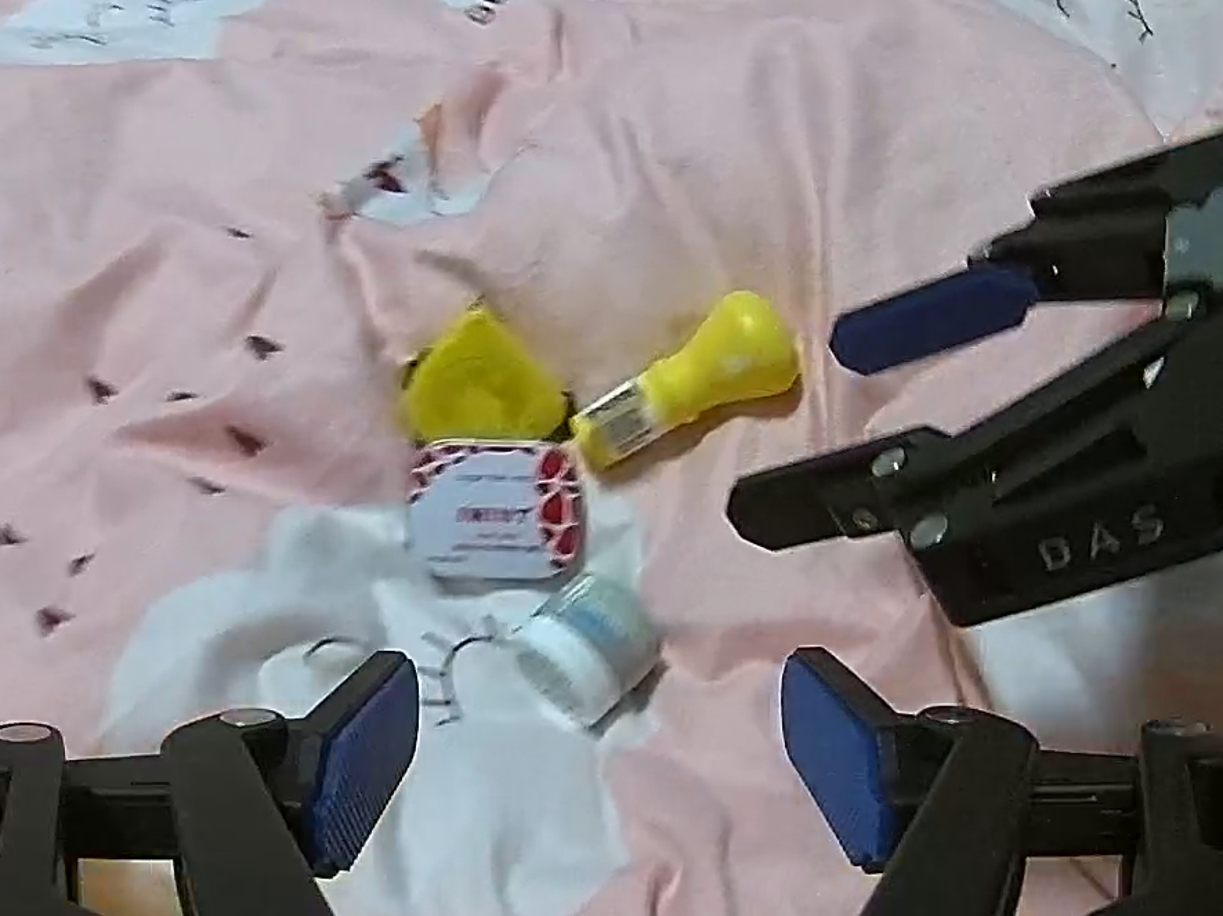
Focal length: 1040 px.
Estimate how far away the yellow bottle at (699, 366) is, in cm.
35.8
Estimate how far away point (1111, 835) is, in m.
0.09
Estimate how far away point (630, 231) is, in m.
0.37
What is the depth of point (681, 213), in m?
0.38
